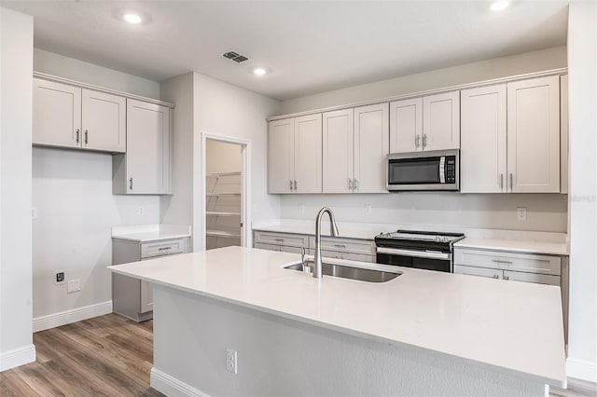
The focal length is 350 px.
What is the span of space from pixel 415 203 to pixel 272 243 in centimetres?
179

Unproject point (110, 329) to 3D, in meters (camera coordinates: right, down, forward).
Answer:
(-1.81, 1.26, 3.36)

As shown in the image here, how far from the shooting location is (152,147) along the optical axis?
393 centimetres

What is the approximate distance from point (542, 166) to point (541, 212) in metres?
0.52

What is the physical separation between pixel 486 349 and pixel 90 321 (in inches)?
149

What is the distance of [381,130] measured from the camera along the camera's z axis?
3906 millimetres

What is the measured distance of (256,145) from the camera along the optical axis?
15.5 ft

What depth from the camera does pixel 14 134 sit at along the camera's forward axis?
2.65 metres

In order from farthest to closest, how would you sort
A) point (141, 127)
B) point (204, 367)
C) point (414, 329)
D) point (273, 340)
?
point (141, 127) > point (204, 367) > point (273, 340) > point (414, 329)

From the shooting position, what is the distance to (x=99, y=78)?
3.76 m

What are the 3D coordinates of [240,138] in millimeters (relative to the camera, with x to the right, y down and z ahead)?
(-749, -773, 4480)

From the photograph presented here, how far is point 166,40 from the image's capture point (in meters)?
3.11

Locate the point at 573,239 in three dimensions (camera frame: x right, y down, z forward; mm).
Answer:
(1954, 289, 2480)

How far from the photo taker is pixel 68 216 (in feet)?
11.6

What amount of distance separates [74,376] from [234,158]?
12.1 ft

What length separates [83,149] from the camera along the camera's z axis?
3443 mm

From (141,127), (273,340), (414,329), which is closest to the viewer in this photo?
(414,329)

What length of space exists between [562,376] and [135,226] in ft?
13.3

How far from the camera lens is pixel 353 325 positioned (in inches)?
48.6

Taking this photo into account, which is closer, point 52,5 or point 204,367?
point 204,367

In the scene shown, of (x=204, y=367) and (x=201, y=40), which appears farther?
(x=201, y=40)

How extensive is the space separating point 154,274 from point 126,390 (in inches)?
37.6

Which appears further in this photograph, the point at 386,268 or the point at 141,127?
the point at 141,127
